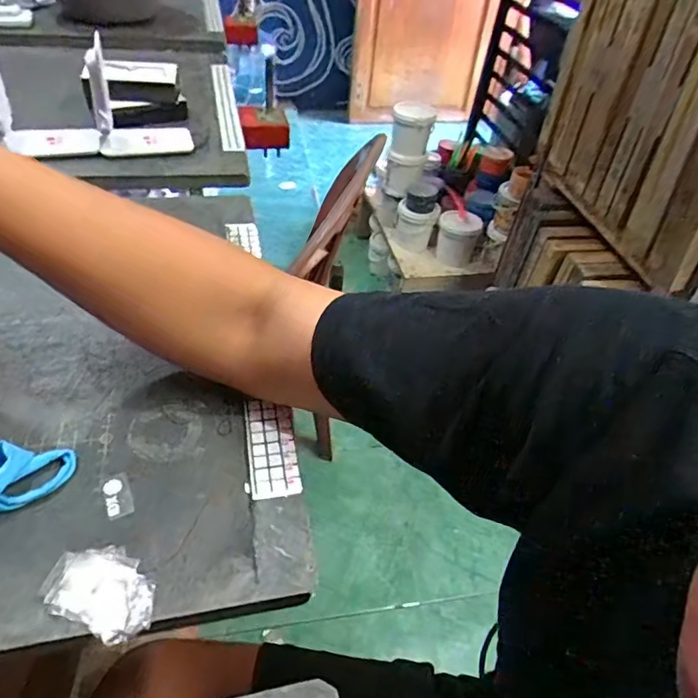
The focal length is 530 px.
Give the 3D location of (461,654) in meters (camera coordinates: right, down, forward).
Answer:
(0.222, 0.602, 1.046)

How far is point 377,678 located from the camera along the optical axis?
0.540 m

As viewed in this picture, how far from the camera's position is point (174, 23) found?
3.189 ft

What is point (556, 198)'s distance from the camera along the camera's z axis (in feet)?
4.212

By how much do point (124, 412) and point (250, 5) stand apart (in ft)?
8.169

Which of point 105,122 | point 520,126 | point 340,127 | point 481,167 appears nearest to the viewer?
point 105,122

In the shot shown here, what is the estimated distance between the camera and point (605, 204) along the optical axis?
1.091 m

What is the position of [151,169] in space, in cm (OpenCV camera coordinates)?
(-23.5, -21.4, 63.3)

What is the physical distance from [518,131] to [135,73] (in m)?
1.570

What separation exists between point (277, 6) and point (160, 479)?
108.52 inches

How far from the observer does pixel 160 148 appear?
0.665 m

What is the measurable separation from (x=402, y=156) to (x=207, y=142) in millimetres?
972

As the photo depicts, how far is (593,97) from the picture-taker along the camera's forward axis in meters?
1.053

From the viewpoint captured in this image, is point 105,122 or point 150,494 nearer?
point 150,494

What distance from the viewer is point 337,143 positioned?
268.7 centimetres

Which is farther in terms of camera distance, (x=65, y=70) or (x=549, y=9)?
(x=549, y=9)

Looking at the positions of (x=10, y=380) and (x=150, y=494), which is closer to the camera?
(x=150, y=494)

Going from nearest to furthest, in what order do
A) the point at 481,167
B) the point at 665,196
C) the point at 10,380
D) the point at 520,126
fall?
the point at 10,380 → the point at 665,196 → the point at 481,167 → the point at 520,126

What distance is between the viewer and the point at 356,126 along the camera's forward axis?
274.6 centimetres

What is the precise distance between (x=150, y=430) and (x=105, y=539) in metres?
0.079

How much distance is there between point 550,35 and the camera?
2.183 metres

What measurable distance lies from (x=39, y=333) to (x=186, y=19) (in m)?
0.858

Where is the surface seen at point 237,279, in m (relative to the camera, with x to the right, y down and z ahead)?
(-0.073, -0.045, 0.348)
